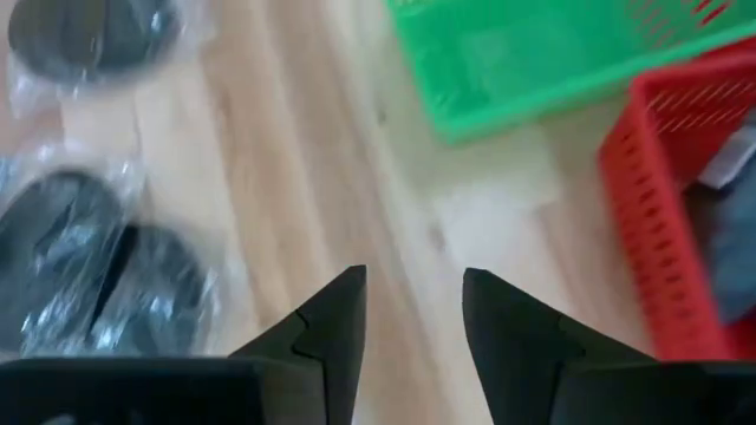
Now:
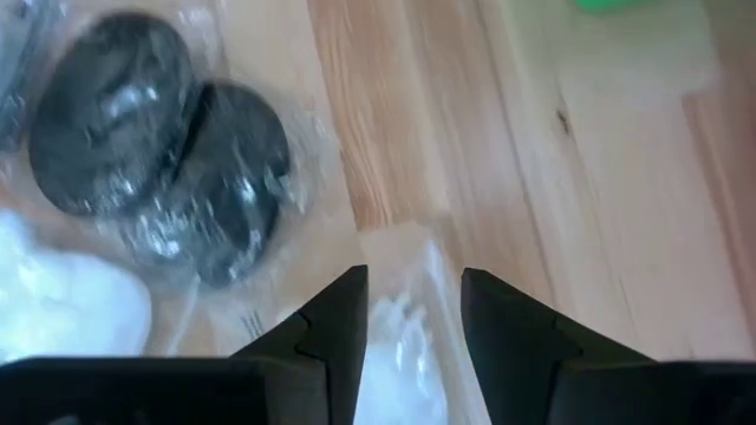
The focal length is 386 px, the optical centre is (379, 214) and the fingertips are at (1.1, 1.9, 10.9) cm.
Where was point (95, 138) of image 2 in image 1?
[29, 279]
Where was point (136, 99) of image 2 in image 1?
[68, 242]
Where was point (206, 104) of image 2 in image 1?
[130, 242]
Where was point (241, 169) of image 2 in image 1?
[161, 293]
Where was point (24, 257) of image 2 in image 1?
out of view
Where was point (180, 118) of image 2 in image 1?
[106, 254]
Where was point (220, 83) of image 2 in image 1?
[142, 225]
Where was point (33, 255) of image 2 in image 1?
out of view
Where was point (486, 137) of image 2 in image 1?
[375, 253]
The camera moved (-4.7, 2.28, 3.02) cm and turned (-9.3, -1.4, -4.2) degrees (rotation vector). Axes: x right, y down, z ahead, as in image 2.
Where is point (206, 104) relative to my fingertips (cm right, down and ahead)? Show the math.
Match in image 1: (130, 242)
Lens distortion: small
With the camera's turn undone = (130, 242) rotated by (9.3, 1.4, 4.2) degrees = (143, 161)
Shift in x = 143 - 206 = -63 px
Pixels from centre = 143 - 379 = -236 px
Depth = (focal length * move right - pixels from centre * move ahead) / shift = (386 * (-4.7) - (-236) * 3.02) / (-63) = (-1814.2 - (-712.72)) / (-63) = -1101.48 / (-63) = 17.5 cm
Right of the camera = (x - centre x) * depth / focal length = (206 - 379) * 17.5 / 386 = -7.8 cm
Down from the camera = (y - centre y) * depth / focal length = (104 - 214) * 17.5 / 386 = -5.0 cm
From the fingertips = (right, down, depth) - fingertips = (-7.8, -5.0, 17.5) - (1.1, 1.9, 10.9) = (-8.9, -6.9, 6.6) cm
Between the fingers? no
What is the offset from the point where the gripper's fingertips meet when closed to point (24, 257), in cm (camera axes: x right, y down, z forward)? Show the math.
Match in image 1: out of view, so can't triangulate
Depth ~ 15.6 cm
Right of the camera ~ -14.5 cm
Down from the camera ~ 1.8 cm
From the fingertips = (right, down, depth) - fingertips = (-14.5, 1.8, 15.6) - (1.1, 1.9, 10.9) = (-15.6, -0.1, 4.7) cm
Between the fingers? no
